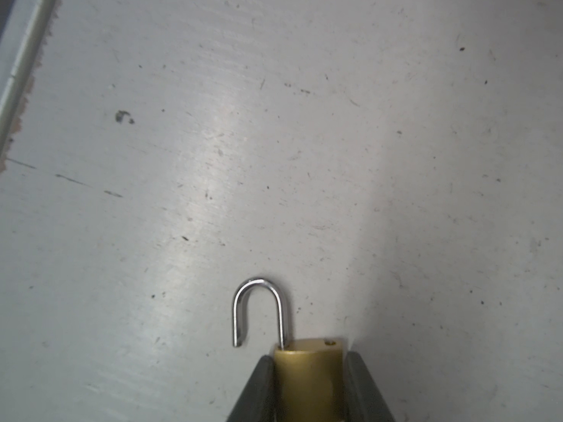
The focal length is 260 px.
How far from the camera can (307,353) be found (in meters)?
0.08

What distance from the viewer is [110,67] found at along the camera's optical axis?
107 mm

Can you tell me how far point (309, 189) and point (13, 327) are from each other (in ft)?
0.39

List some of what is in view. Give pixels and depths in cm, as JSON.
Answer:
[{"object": "white table", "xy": [424, 185], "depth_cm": 10.0}, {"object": "small brass padlock", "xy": [308, 383], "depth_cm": 7.9}]

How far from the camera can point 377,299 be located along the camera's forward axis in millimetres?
96

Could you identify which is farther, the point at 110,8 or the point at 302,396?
the point at 110,8

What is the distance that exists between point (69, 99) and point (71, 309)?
7.3 cm

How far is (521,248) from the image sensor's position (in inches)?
3.81

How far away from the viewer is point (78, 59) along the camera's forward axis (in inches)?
4.24

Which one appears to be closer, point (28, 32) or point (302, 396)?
point (302, 396)

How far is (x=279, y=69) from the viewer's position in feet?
0.35

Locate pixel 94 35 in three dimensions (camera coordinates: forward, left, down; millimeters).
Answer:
(108, 71, -62)

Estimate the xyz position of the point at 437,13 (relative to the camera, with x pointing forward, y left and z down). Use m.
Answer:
(0.108, -0.067, -0.079)

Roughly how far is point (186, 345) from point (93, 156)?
75 millimetres

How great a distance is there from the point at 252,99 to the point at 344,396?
0.11 metres

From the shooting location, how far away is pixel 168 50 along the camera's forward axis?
0.11 meters

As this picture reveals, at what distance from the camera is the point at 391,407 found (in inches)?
3.58
